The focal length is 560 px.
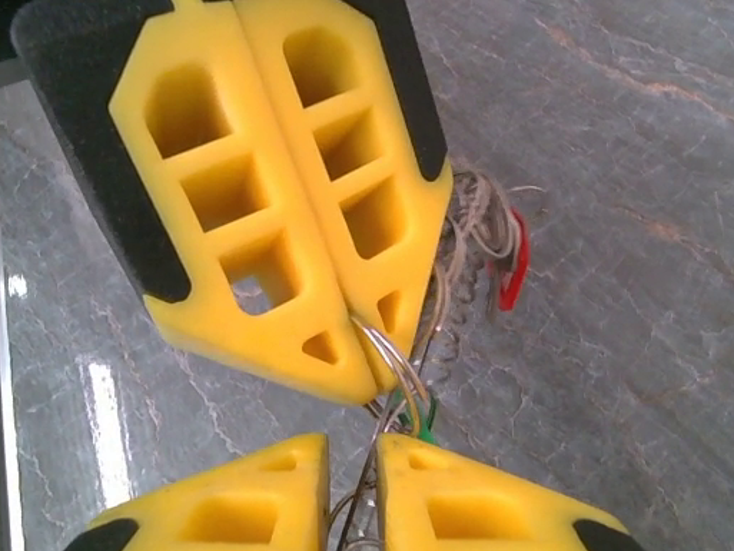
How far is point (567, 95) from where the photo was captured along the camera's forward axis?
0.365 meters

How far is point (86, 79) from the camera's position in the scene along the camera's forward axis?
66mm

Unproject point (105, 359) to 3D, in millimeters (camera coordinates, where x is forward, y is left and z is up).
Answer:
(290, 137, -44)

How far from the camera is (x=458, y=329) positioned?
0.292 meters

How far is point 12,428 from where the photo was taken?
0.277m

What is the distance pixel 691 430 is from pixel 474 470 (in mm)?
237

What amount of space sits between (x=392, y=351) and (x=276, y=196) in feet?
0.100

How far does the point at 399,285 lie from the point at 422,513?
3.5cm

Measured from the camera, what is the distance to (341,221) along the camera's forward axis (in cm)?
8.4

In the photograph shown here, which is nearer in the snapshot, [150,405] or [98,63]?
[98,63]

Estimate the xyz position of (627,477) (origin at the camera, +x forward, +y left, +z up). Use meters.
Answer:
(0.257, -0.117, -0.091)

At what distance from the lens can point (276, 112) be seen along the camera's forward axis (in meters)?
0.078

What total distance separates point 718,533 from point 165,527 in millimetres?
264

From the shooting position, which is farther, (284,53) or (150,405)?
(150,405)

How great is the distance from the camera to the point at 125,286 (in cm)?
31.0

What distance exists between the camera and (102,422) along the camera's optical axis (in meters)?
0.275

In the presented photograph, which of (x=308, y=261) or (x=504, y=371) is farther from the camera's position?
(x=504, y=371)
